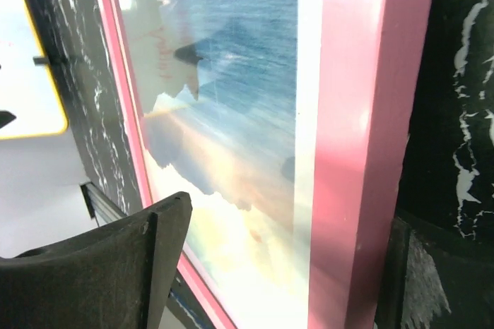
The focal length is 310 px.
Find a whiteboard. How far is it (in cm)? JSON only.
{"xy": [26, 96], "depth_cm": 53.3}
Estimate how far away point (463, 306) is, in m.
0.06
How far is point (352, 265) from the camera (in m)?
0.10
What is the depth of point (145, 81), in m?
0.29
